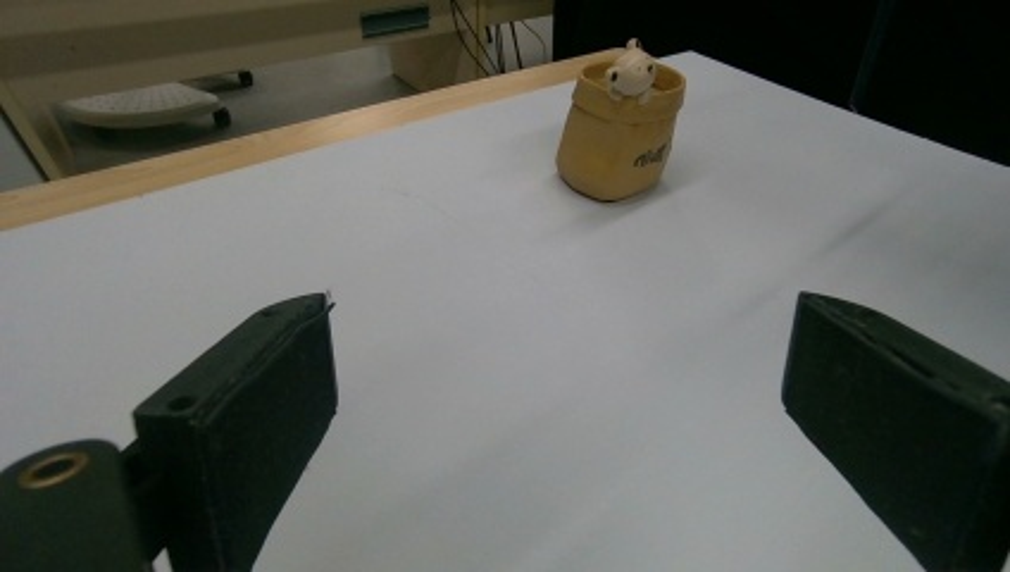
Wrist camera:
the cup at 620,132 measured width: 2.9 inches
the cup at 620,132 range from camera: 13.3 inches
